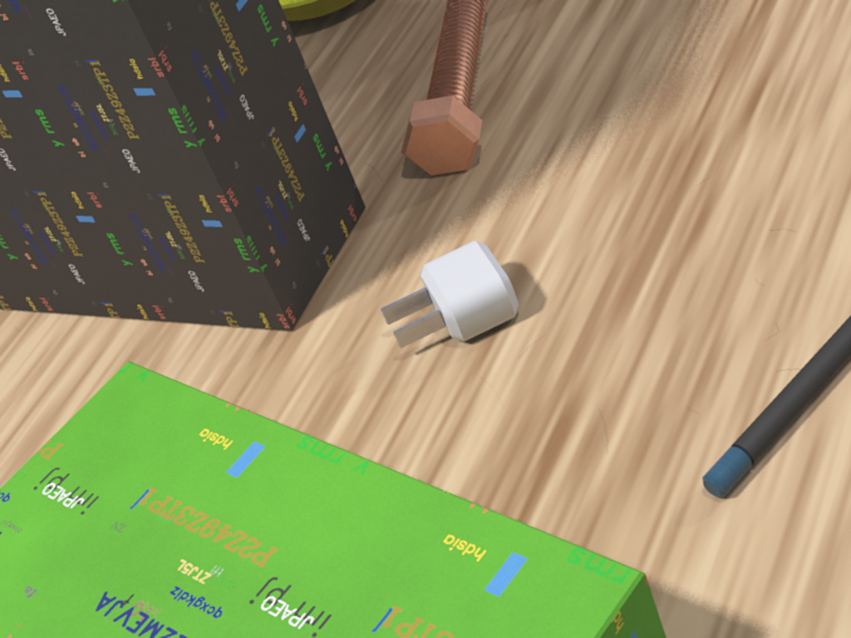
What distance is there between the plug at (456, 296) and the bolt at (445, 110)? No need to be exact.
about 9 centimeters

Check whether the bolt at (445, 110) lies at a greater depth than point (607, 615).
yes

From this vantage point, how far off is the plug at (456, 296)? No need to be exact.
about 44 centimeters

